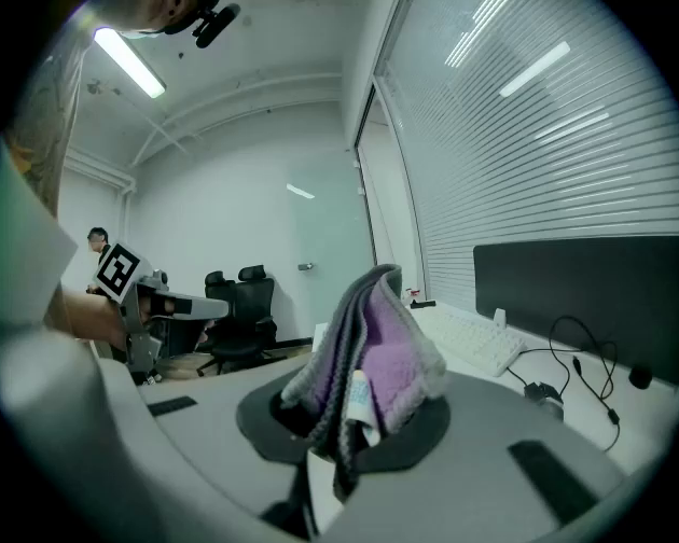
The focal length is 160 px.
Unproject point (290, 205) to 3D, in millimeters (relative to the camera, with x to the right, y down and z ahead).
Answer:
(-598, -805, 1862)

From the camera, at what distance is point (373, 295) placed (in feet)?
0.359

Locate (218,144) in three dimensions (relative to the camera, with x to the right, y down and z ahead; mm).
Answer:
(-1862, -1922, 1778)

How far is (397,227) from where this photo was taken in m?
2.120

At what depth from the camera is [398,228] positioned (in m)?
2.121

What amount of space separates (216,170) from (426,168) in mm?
2645

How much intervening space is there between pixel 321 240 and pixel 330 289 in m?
0.585

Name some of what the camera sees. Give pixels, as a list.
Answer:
- cloth [377,348]

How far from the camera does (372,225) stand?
1.805m

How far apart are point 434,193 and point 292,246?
1613mm

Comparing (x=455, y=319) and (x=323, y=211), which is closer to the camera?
(x=455, y=319)

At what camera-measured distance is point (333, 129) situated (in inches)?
70.50

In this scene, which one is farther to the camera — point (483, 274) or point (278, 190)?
point (278, 190)

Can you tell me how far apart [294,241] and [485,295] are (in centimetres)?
184.8

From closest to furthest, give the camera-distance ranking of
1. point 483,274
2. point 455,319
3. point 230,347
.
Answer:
1. point 483,274
2. point 455,319
3. point 230,347

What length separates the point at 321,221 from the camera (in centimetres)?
186.3

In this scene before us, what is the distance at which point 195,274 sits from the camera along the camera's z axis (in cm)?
186.4

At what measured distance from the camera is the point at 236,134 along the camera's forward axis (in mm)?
1779
